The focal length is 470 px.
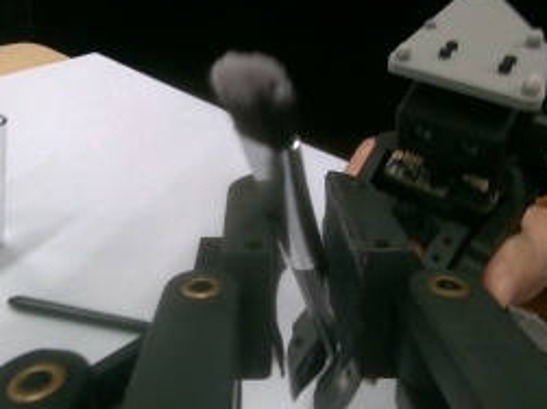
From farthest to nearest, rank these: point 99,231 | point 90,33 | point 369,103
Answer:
point 90,33 → point 369,103 → point 99,231

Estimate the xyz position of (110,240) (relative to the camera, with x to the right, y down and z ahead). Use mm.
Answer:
(-110, 24, 313)

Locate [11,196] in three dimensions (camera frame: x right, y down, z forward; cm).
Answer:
(-18.0, -0.5, 31.7)

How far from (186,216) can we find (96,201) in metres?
0.066

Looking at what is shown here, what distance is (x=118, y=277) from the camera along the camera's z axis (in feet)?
0.949

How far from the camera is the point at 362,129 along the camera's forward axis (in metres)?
1.018

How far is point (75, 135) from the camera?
40.3 centimetres

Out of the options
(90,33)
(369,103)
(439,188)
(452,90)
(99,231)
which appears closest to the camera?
(452,90)

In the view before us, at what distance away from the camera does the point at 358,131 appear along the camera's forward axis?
3.350 feet

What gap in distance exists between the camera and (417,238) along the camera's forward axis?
21.5 centimetres

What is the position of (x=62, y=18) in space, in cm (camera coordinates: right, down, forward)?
(-57.8, -50.9, 124.2)

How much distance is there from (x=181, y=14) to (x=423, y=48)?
1.007 meters

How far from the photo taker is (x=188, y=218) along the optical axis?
358 millimetres

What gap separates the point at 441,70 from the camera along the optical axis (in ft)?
0.571

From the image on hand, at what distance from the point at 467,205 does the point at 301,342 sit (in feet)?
0.298

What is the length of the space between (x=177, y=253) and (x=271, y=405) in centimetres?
12.0

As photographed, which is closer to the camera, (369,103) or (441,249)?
(441,249)

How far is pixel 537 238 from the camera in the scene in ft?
0.731

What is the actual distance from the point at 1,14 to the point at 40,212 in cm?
121.8

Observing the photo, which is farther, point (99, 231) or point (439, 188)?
point (99, 231)

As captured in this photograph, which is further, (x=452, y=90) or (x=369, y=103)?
(x=369, y=103)

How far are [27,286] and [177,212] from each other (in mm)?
124

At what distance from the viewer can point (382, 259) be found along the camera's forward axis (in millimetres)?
74
